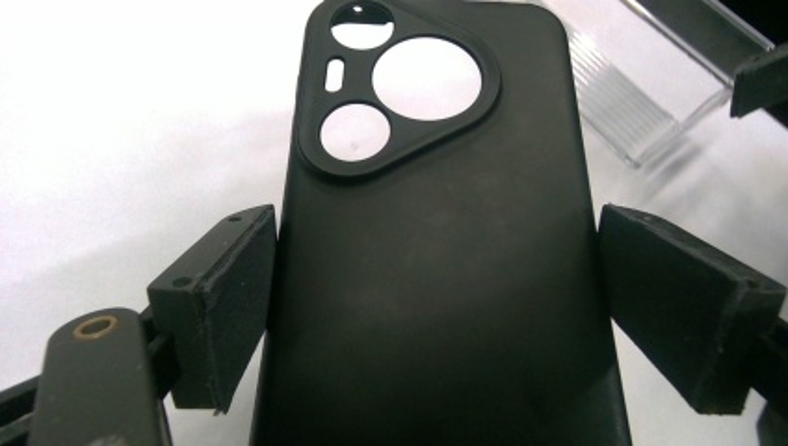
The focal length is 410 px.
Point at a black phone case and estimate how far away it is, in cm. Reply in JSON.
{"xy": [439, 339], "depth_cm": 8.4}
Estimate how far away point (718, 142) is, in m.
0.329
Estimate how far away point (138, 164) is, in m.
0.168
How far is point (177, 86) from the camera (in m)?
0.195
